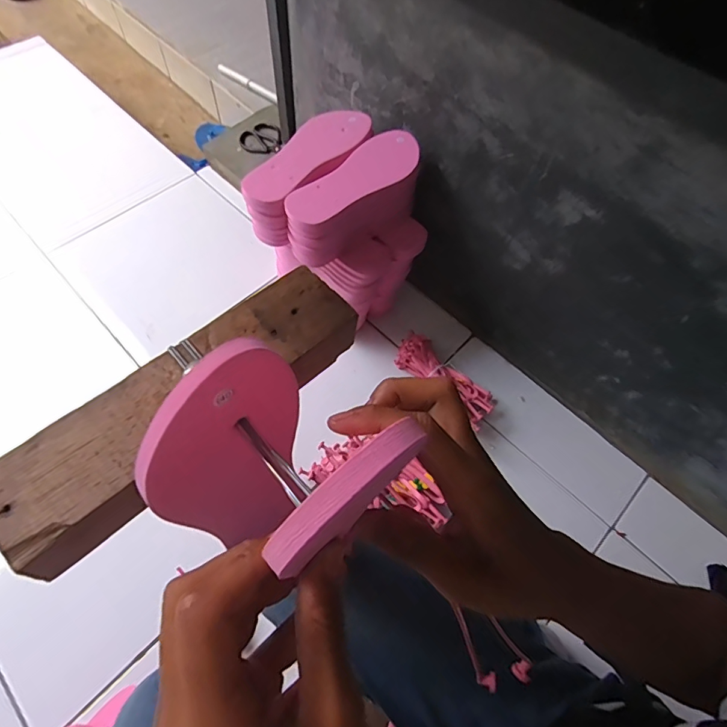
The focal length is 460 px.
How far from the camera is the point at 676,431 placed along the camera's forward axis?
0.709m

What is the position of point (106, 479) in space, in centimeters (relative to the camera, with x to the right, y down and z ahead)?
(-12.8, 5.8, 23.1)

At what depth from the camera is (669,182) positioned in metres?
0.504

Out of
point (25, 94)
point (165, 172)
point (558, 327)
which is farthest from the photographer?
point (25, 94)

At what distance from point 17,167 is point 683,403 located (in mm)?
1514

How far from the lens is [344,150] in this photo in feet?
2.305

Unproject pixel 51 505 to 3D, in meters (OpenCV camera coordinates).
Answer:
(-0.149, 0.067, 0.222)

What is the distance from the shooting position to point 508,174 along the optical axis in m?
0.658

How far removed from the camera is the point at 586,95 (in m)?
0.518

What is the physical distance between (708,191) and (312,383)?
2.148 feet

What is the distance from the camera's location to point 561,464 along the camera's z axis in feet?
2.682

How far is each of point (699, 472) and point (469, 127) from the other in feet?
2.099

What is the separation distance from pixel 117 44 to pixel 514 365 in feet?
5.729

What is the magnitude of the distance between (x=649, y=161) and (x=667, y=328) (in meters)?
0.223

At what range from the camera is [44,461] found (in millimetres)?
234

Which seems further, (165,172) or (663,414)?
(165,172)

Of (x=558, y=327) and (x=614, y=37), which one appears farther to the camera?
(x=558, y=327)

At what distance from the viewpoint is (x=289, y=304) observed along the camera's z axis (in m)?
0.291

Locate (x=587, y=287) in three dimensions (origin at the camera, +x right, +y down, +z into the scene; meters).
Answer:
(0.330, -0.112, 0.672)

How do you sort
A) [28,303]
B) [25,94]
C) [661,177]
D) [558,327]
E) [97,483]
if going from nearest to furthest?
[97,483], [661,177], [558,327], [28,303], [25,94]

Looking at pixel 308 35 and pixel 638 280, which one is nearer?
pixel 638 280

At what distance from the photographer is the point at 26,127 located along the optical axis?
120.3cm

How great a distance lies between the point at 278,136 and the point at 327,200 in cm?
55.0
